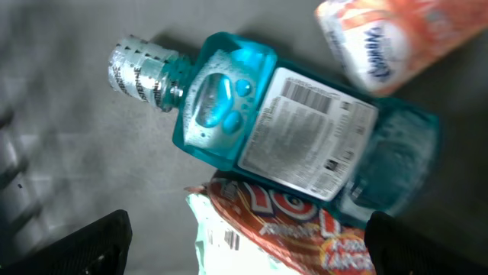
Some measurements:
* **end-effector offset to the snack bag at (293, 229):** right: 2.7 cm; down: 3.0 cm; forward: 2.7 cm
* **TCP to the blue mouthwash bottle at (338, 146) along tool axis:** 4.2 cm
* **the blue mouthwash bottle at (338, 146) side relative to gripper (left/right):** right
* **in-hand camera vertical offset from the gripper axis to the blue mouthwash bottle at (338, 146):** up: 1.2 cm
